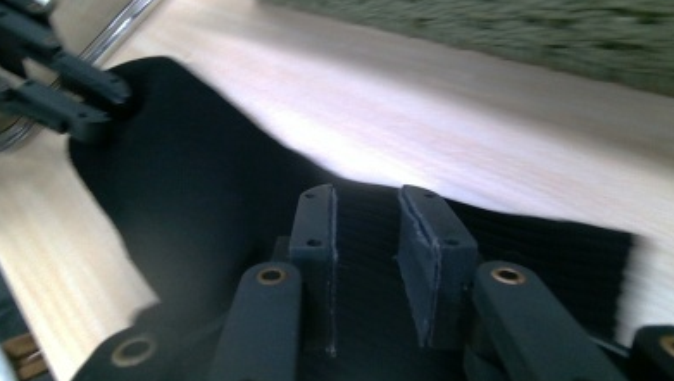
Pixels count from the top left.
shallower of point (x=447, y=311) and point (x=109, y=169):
point (x=447, y=311)
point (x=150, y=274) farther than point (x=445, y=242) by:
8.0 cm
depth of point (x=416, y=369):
8.6 cm
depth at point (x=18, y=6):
19.6 cm
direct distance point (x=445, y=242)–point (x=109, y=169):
18.2 cm
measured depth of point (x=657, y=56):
10.9 cm
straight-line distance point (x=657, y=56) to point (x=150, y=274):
19.0 cm
